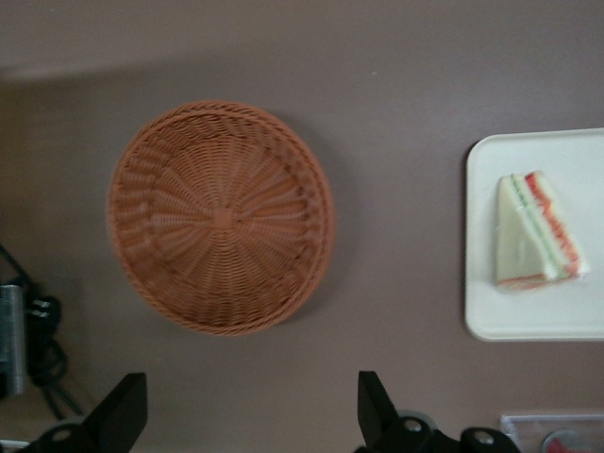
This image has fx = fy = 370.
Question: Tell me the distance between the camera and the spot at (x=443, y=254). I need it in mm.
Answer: 485 mm

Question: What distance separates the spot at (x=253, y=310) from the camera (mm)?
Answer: 483 mm

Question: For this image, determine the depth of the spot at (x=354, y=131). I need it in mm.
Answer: 476 mm

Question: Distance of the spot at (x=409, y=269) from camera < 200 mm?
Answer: no

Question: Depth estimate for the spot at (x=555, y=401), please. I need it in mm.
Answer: 495 mm

